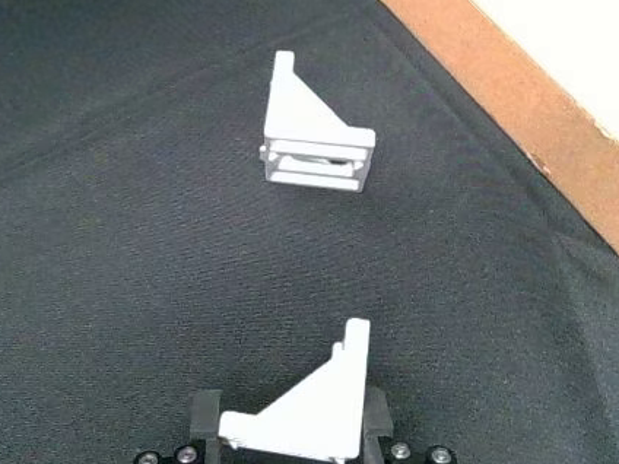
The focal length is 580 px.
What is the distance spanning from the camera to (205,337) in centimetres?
20.5

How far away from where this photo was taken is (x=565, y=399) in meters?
0.209

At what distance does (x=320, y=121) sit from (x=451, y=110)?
0.078 meters

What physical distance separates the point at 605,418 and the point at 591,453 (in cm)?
1.3

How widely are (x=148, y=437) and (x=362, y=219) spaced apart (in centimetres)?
11.3

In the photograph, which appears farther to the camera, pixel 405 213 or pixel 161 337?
pixel 405 213

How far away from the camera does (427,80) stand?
264 millimetres

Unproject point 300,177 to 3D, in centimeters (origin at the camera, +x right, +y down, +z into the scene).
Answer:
(-0.4, -2.2, 23.0)

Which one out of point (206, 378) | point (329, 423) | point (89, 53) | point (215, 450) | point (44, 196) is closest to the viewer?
point (215, 450)

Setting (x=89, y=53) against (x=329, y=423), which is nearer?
(x=329, y=423)

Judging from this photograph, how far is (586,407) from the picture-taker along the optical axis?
0.208m

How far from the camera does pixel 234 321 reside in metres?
0.208

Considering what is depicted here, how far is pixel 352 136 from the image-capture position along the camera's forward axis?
0.675 feet

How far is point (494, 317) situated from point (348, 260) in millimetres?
56

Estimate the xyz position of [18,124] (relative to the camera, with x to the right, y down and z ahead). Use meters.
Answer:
(-0.126, -0.046, 0.235)

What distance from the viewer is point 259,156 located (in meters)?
0.239

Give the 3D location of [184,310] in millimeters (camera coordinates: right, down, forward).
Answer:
(-46, 29, 208)

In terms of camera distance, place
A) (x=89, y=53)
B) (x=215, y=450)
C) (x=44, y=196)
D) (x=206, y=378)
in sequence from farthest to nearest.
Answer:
(x=89, y=53), (x=44, y=196), (x=206, y=378), (x=215, y=450)

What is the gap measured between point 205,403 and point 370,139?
10.7cm

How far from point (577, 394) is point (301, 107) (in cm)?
13.9

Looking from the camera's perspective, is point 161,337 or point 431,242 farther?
point 431,242

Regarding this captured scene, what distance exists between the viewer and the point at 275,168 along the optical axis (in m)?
0.226

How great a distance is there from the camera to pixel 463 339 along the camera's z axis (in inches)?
8.43
